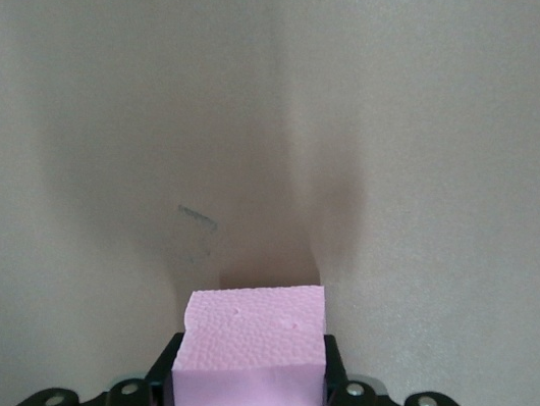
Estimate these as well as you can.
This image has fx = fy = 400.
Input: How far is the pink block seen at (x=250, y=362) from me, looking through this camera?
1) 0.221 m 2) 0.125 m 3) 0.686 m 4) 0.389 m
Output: 2
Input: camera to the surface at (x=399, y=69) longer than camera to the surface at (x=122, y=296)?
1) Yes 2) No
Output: 2
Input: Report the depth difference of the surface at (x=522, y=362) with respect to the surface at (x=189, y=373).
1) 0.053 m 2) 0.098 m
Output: 1
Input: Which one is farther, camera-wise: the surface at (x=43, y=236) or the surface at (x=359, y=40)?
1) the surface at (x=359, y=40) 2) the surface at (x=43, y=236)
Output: 2
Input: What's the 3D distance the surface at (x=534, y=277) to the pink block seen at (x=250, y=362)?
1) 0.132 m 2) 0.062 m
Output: 1
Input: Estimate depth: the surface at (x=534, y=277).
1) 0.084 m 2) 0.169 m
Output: 2
